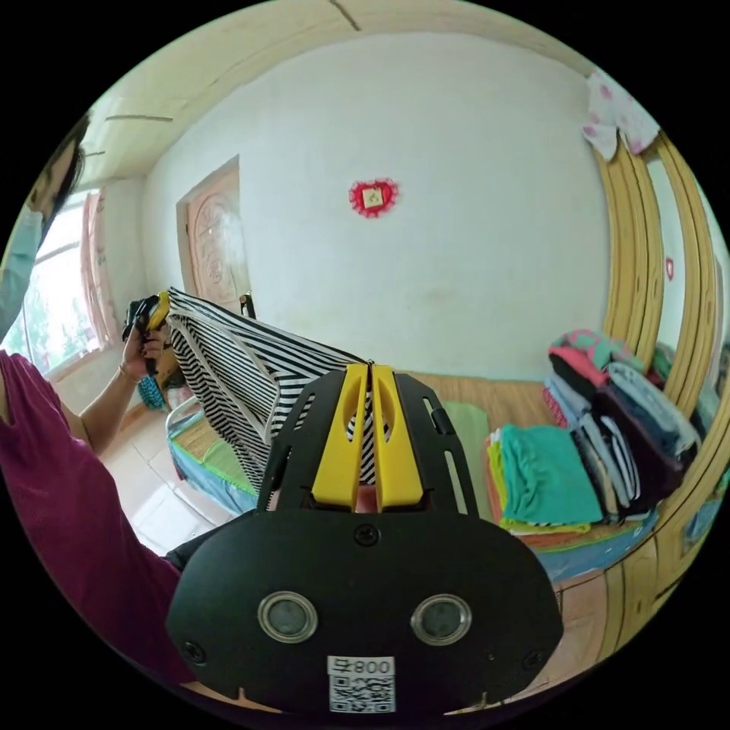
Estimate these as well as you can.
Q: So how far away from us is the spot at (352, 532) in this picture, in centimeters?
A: 4.6 cm
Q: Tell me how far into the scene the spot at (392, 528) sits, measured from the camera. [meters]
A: 0.047 m
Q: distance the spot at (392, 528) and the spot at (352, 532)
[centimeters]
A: 1.1 cm
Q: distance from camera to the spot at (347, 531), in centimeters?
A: 4.6 cm
